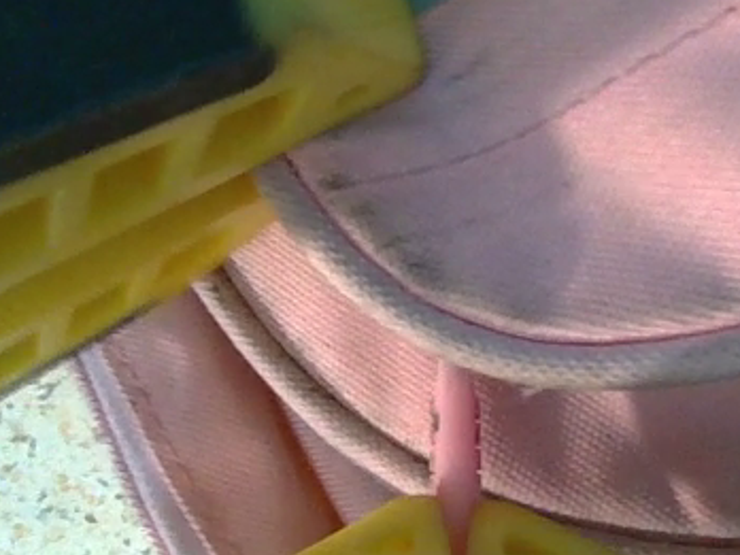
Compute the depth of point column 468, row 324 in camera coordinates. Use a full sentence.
Seen from the camera, point column 468, row 324 lies at a depth of 8.7 cm.
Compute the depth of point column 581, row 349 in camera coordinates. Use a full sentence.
Seen from the camera, point column 581, row 349 lies at a depth of 8.3 cm.
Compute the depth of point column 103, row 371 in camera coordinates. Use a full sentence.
Seen from the camera, point column 103, row 371 lies at a depth of 12.4 cm.
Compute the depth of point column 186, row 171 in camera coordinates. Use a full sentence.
Seen from the camera, point column 186, row 171 lies at a depth of 6.8 cm.
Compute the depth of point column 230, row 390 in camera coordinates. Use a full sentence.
Seen from the camera, point column 230, row 390 lies at a depth of 12.2 cm.
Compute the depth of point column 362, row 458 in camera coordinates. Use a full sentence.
Seen from the camera, point column 362, row 458 lies at a depth of 10.4 cm.
